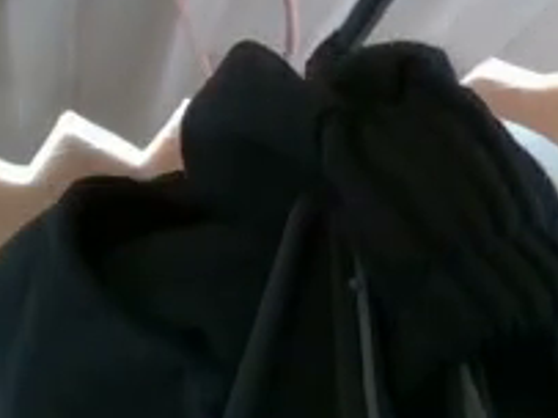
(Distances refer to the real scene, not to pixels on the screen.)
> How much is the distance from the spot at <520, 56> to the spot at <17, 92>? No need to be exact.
Between the spot at <520, 56> and the spot at <17, 92>, the distance is 85 centimeters.
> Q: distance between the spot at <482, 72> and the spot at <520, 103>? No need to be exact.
The spot at <482, 72> and the spot at <520, 103> sit about 13 centimeters from each other.
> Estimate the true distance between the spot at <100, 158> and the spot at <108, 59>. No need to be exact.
The segment joining the spot at <100, 158> and the spot at <108, 59> has a length of 27 centimeters.
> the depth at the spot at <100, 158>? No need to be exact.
The distance between the camera and the spot at <100, 158> comes out to 141 centimeters.
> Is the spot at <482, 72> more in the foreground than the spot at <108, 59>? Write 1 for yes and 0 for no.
0
